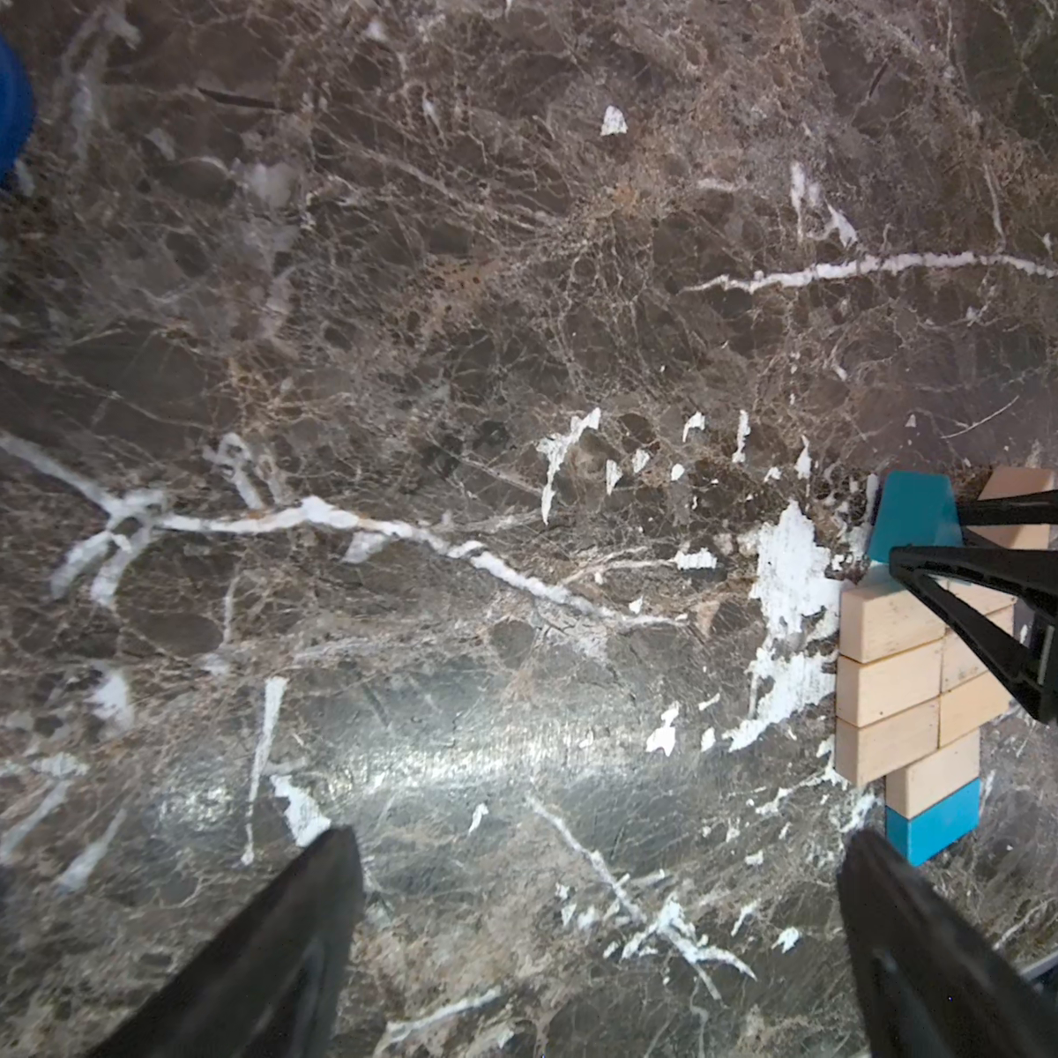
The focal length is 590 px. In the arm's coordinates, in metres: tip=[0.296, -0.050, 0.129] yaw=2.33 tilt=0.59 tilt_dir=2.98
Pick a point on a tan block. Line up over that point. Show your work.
Tan block: at (878, 747)
Going straight down, the gripper lands at: (432, 647)
Gap right in the picture ≈ 0.208 m
Gap up in the picture ≈ -0.074 m
Picture right, in the arm's axes = (cos(yaw), sin(yaw)) = (cos(2.33), sin(2.33)) = (-0.688, 0.725)
Picture up, in the arm's axes = (-sin(yaw), cos(yaw)) = (-0.725, -0.688)
Move = gap right · picture right + gap up · picture up = 0.208 · (-0.688, 0.725) + (-0.074) · (-0.725, -0.688) = (-0.089, 0.202) m
Target = tip + move = (0.296, -0.050) + (-0.089, 0.202) = (0.207, 0.152) m
Length of the move = √((-0.089)² + 0.202²) = 0.221 m
Lined up already (within 0.02 m)? 0.221 ≥ 0.02, so no
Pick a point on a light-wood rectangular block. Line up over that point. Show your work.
Light-wood rectangular block: at (878, 689)
Going straight down, the gripper lands at: (432, 647)
Gap right in the picture ≈ 0.205 m
Gap up in the picture ≈ -0.046 m
Picture right, in the arm's axes = (cos(yaw), sin(yaw)) = (cos(2.33), sin(2.33)) = (-0.688, 0.725)
Picture up, in the arm's axes = (-sin(yaw), cos(yaw)) = (-0.725, -0.688)
Move = gap right · picture right + gap up · picture up = 0.205 · (-0.688, 0.725) + (-0.046) · (-0.725, -0.688) = (-0.108, 0.180) m
Target = tip + move = (0.296, -0.050) + (-0.108, 0.180) = (0.188, 0.130) m
Length of the move = √((-0.108)² + 0.180²) = 0.210 m
Lined up already (within 0.02 m)? 0.210 ≥ 0.02, so no
